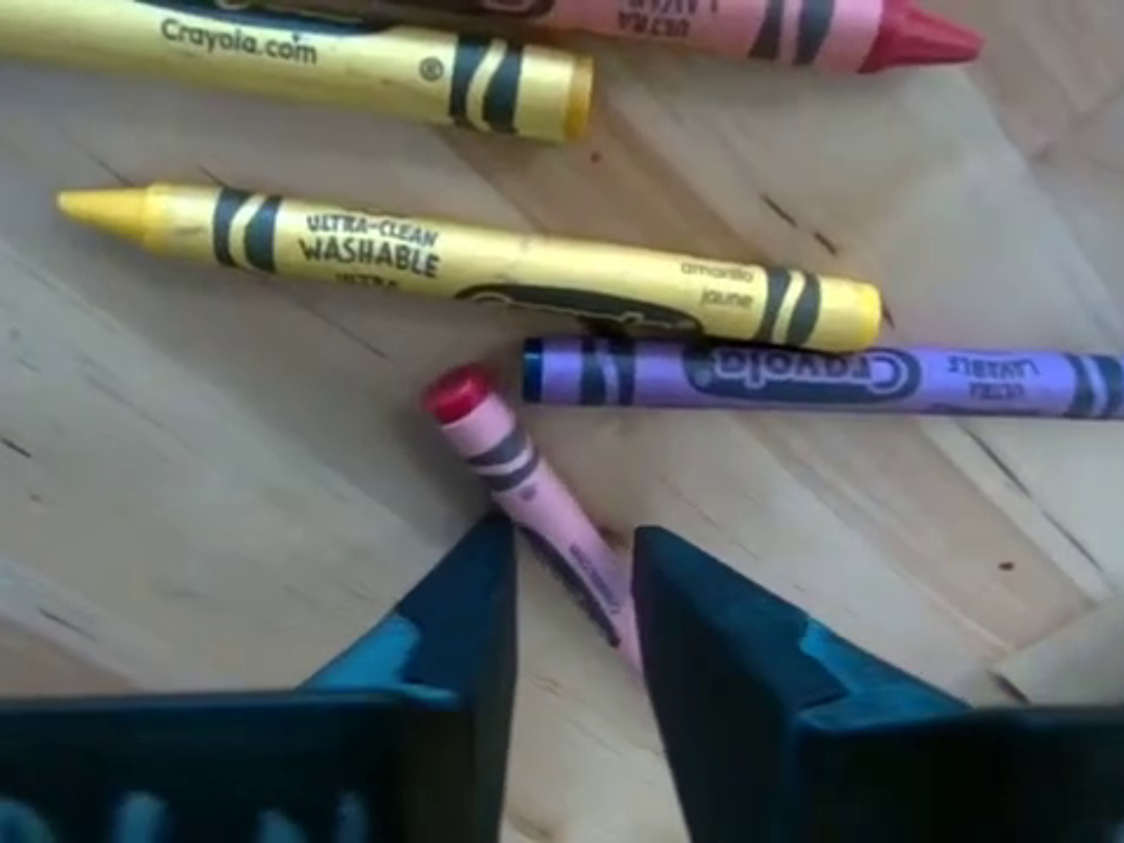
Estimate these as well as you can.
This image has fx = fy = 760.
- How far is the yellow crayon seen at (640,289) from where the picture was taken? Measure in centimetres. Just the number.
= 8
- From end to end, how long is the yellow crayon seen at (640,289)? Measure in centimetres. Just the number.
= 9
